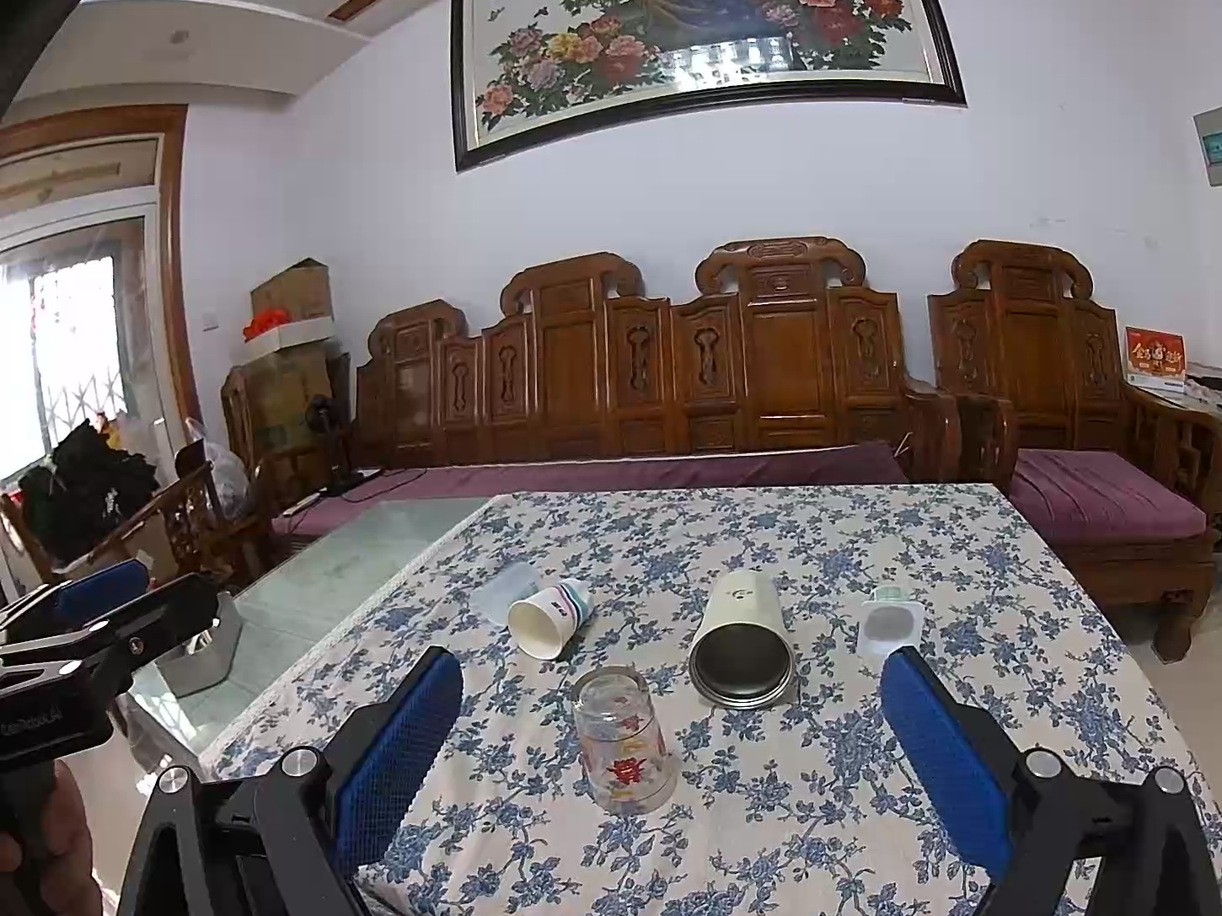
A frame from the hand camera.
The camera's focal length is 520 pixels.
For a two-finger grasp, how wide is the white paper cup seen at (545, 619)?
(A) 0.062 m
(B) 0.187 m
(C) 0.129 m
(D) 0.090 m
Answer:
(A) 0.062 m
